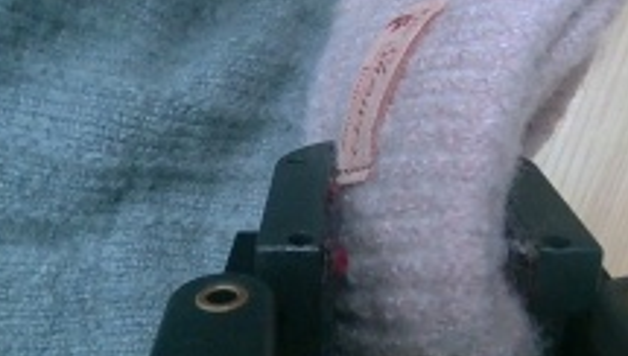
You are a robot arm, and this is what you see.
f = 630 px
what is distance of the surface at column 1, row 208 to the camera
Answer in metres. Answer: Looks like 0.101 m.
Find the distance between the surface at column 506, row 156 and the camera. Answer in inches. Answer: Roughly 3.4 in.
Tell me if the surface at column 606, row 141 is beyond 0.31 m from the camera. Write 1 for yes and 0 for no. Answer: 0
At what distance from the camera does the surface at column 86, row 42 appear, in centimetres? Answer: That's 10.7 cm.
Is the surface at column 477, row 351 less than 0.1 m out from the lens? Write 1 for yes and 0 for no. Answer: 1
